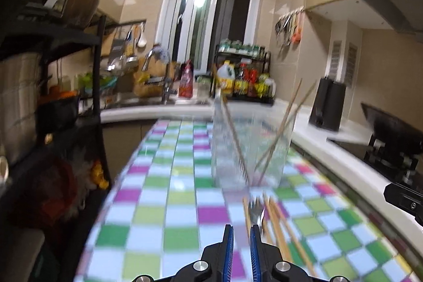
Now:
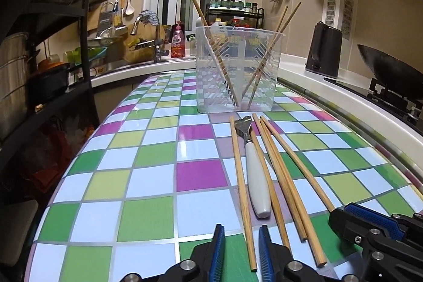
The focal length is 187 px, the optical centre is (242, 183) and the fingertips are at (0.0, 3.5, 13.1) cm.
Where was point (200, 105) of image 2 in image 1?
[214, 178]
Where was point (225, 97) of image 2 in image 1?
[236, 167]
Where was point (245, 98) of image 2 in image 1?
[256, 175]
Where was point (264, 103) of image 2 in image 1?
[272, 177]
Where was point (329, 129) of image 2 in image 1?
[329, 207]
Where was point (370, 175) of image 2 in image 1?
[360, 257]
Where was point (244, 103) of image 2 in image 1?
[255, 177]
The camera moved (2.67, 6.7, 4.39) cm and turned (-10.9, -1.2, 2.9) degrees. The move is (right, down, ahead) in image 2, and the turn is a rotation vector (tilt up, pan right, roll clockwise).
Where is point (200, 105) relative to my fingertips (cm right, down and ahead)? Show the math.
Match in image 1: (214, 178)
Lens distortion: too large to triangulate
Depth by eye ≈ 29.6 cm
Right of the camera ≈ -7.3 cm
Down from the camera ≈ -13.4 cm
Offset = (right, down, depth) - fingertips = (-7.3, -13.4, 29.6) - (0.0, 3.5, 13.1) = (-7.3, -16.9, 16.5) cm
Between the fingers? no
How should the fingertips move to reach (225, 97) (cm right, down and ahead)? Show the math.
Match in image 1: (236, 167)
Lens distortion: too large to triangulate
Depth by eye ≈ 29.9 cm
Right of the camera ≈ -3.0 cm
Down from the camera ≈ -14.8 cm
Offset = (right, down, depth) - fingertips = (-3.0, -14.8, 29.9) - (0.0, 3.5, 13.1) = (-3.0, -18.3, 16.8) cm
Between the fingers? no
